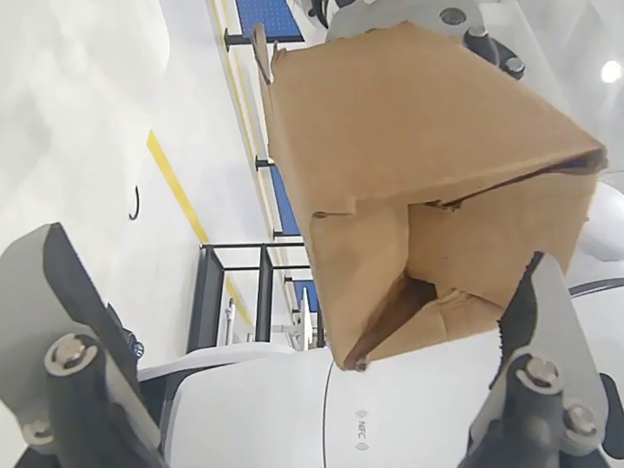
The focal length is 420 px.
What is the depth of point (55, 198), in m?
0.310
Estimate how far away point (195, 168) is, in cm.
253.8
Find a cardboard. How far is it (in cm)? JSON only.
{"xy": [427, 171], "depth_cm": 10.5}
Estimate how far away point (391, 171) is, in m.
0.106
